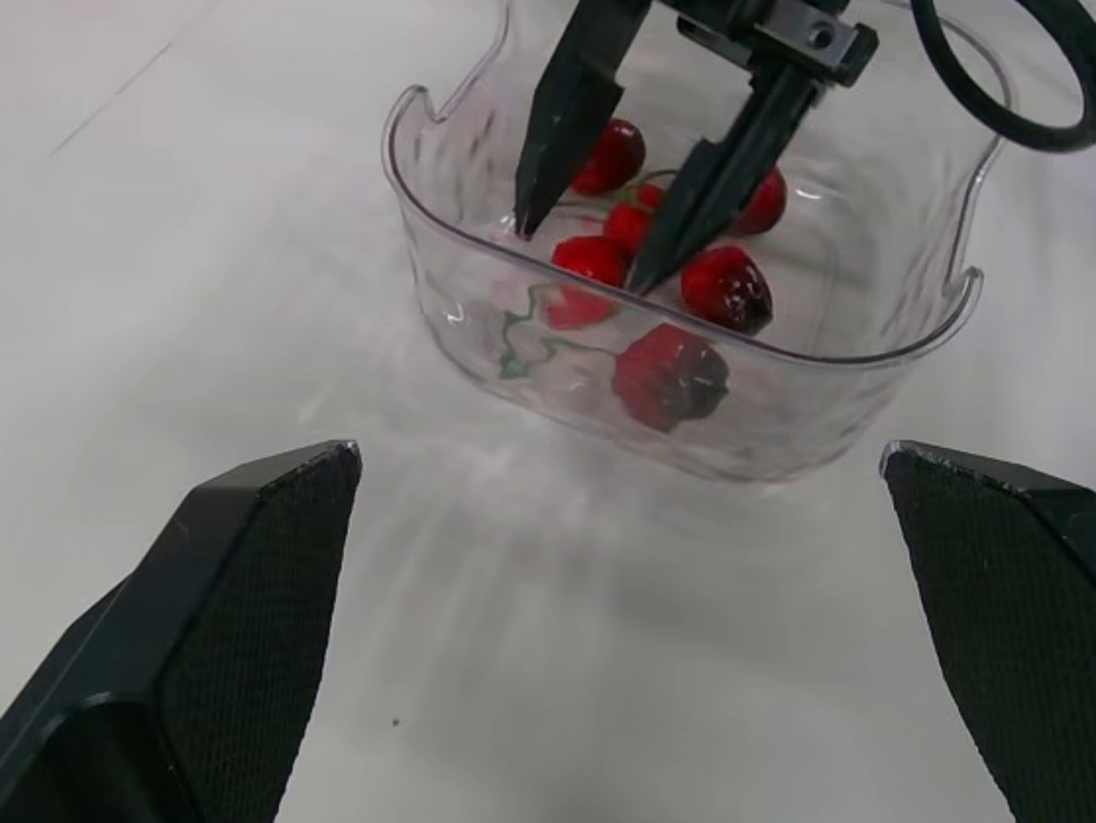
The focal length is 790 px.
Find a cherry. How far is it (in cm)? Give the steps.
Pixel: (617, 158)
Edge pixels: (594, 195), (635, 126)
Size in the image = sqrt((635 - 594)**2 + (195 - 126)**2) = 80 px
True size ~ 2.9 cm
Depth = focal length * true size / size in the image = 790 * 2.9 / 80 = 28.6 cm
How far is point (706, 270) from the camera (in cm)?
25.0
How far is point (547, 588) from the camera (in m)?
0.206
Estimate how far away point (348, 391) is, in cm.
23.6
